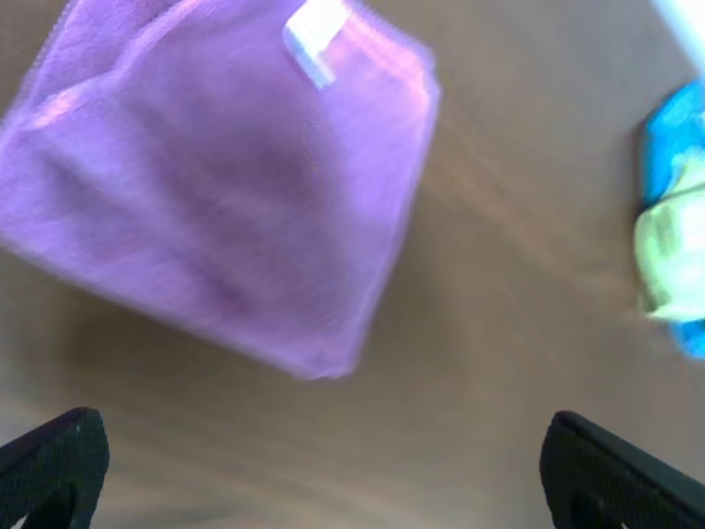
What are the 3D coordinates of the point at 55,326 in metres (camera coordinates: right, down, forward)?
(-0.098, 0.021, 0.150)

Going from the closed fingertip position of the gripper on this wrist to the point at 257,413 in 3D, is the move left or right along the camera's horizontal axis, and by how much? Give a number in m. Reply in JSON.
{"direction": "left", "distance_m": 0.031}

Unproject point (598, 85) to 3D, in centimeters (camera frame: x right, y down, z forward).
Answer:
(20.0, -14.6, 40.2)

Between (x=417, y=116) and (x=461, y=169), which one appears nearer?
(x=417, y=116)

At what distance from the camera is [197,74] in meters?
0.170

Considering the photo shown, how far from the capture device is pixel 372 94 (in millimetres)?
216

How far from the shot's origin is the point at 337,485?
0.696 feet

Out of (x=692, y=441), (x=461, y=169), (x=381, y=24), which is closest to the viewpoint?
(x=381, y=24)

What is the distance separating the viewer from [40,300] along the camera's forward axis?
14.8 cm

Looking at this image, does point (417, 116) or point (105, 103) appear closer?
point (105, 103)

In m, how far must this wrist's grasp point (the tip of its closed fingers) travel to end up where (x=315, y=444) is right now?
0.121

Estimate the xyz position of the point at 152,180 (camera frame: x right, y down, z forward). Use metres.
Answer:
(-0.071, -0.030, 0.163)

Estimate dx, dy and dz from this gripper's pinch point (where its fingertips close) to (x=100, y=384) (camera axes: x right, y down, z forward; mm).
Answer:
(-78, 7, 62)

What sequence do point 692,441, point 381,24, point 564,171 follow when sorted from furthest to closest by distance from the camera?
point 692,441, point 564,171, point 381,24

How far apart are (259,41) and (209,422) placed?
0.148m

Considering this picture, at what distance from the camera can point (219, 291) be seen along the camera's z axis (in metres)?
0.176

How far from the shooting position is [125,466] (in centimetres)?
15.9

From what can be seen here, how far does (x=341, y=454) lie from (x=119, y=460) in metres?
0.096

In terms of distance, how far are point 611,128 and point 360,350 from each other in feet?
1.045

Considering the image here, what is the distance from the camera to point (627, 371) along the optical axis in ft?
1.267

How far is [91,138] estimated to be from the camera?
0.152m

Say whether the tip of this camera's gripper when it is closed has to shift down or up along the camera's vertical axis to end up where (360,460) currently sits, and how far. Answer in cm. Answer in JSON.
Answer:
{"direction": "down", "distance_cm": 5.7}

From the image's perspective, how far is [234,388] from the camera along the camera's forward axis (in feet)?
0.611

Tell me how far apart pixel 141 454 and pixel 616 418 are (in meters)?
0.345

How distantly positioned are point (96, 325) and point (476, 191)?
21.9 cm

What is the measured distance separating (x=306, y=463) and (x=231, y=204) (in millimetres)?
114

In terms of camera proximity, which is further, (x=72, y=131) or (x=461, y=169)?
(x=461, y=169)
